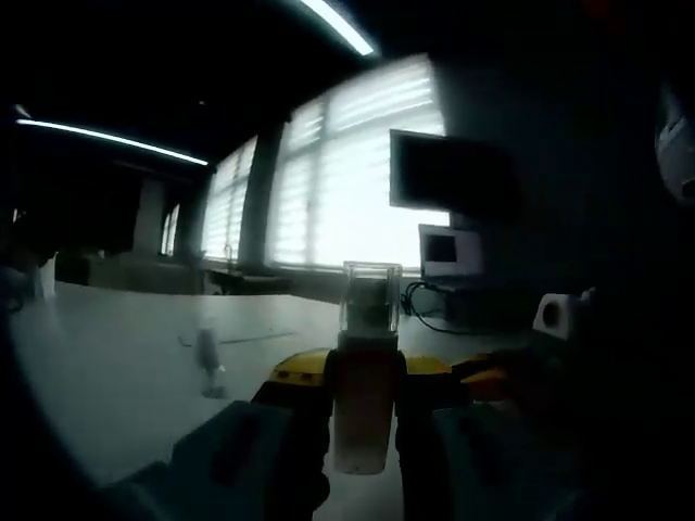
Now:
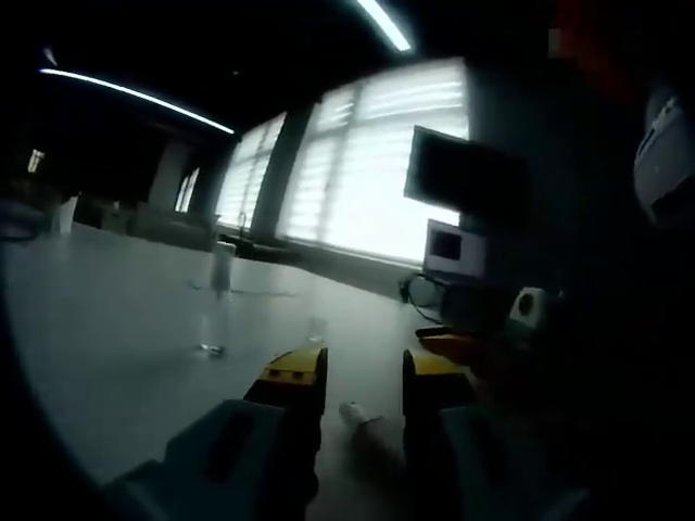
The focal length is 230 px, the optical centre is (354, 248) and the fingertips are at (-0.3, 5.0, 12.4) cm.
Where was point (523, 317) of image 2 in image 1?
[551, 329]
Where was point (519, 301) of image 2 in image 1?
[543, 311]
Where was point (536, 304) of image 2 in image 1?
[564, 313]
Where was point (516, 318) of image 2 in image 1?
[541, 330]
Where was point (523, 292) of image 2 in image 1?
[546, 300]
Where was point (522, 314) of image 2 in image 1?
[549, 325]
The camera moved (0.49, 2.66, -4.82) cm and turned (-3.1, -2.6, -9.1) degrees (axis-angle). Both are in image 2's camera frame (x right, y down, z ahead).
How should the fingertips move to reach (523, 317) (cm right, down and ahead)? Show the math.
Same point in image 1: (551, 329)
Lens distortion: too large to triangulate
Depth by eye ≈ 21.7 cm
Right of the camera ≈ 21.0 cm
Down from the camera ≈ 8.5 cm
From the fingertips = (right, down, depth) - fingertips = (21.0, 8.5, 21.7) - (-0.3, 5.0, 12.4) = (21.3, 3.5, 9.3) cm
Is that point where the fingertips would close? no
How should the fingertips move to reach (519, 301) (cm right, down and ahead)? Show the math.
Same point in image 1: (543, 311)
Lens distortion: too large to triangulate
Depth by eye ≈ 23.3 cm
Right of the camera ≈ 21.3 cm
Down from the camera ≈ 6.7 cm
From the fingertips = (right, down, depth) - fingertips = (21.3, 6.7, 23.3) - (-0.3, 5.0, 12.4) = (21.6, 1.7, 10.9) cm
Is that point where the fingertips would close? no
